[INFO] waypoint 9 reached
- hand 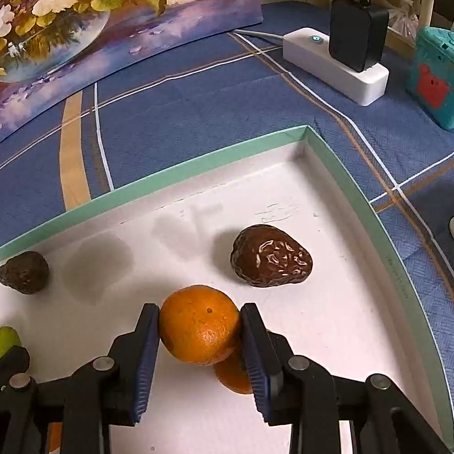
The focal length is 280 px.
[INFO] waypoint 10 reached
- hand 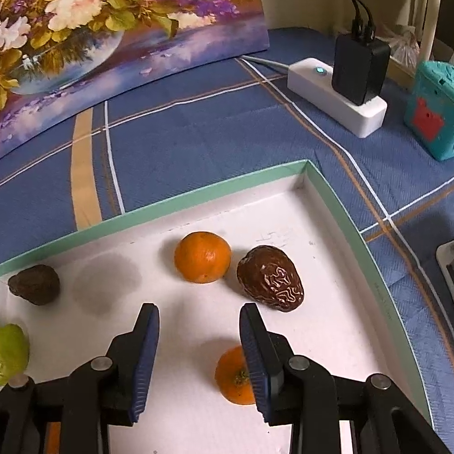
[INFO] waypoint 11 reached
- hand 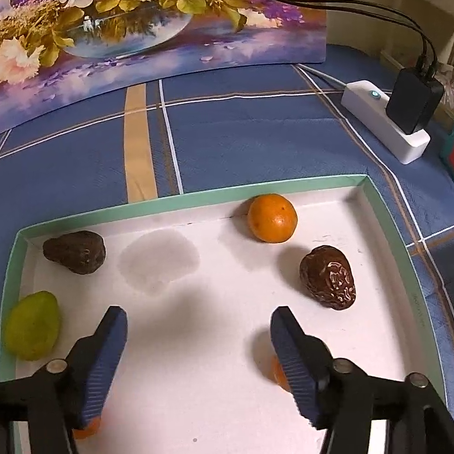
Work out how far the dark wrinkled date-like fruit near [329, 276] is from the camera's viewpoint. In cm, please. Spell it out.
sixteen centimetres
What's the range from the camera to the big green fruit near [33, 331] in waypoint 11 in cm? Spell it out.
fifteen centimetres
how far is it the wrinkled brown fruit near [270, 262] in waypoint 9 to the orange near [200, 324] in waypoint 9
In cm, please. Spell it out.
six centimetres
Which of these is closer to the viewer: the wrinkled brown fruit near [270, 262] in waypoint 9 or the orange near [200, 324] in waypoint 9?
the orange
